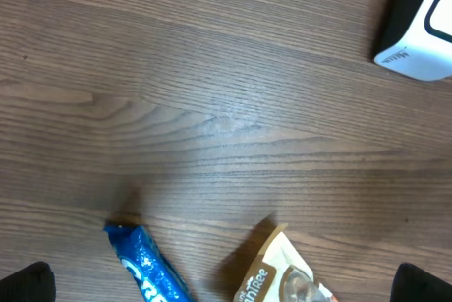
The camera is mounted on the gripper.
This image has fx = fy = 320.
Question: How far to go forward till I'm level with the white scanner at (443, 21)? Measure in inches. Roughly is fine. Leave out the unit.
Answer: 11

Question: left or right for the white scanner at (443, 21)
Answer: right

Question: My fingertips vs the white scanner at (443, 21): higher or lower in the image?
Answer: lower

